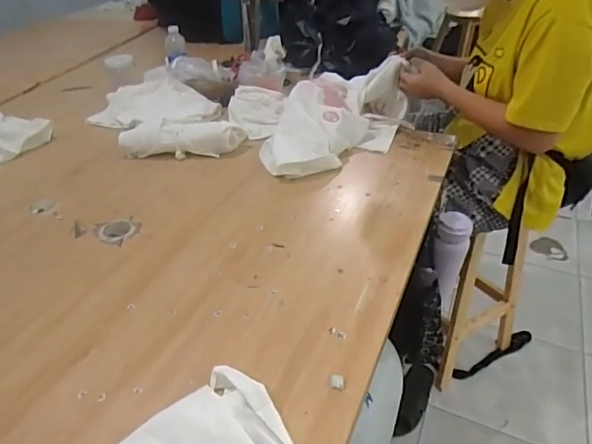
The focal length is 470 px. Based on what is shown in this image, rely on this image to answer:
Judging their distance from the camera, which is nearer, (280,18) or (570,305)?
(280,18)

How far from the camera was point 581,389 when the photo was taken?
1.502m

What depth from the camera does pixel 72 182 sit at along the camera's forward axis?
946 mm

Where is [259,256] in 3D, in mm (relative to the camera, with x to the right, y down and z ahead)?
(-61, 57, 764)

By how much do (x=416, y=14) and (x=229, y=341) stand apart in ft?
6.068

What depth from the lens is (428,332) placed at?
1095mm

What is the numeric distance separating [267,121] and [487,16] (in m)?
0.550

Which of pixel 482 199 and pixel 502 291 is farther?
pixel 502 291

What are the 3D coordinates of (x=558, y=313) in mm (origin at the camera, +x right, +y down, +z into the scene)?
(908, 320, 1775)

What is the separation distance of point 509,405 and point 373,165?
917mm

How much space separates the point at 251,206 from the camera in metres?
0.882

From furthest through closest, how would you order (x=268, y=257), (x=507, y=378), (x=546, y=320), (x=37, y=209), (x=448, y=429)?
(x=546, y=320) > (x=507, y=378) > (x=448, y=429) > (x=37, y=209) > (x=268, y=257)

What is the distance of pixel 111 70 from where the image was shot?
4.569 ft

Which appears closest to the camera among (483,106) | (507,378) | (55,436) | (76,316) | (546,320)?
(55,436)

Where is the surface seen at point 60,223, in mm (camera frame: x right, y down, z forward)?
(-445, 2, 828)

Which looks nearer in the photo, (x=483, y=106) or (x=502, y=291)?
(x=483, y=106)

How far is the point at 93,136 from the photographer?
43.91 inches

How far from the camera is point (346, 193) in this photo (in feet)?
3.024

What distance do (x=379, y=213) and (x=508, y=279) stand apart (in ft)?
2.476

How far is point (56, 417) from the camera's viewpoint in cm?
52.6

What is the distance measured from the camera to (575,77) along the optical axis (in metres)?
0.921

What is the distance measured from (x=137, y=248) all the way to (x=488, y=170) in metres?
0.777

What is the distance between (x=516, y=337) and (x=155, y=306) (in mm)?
1375
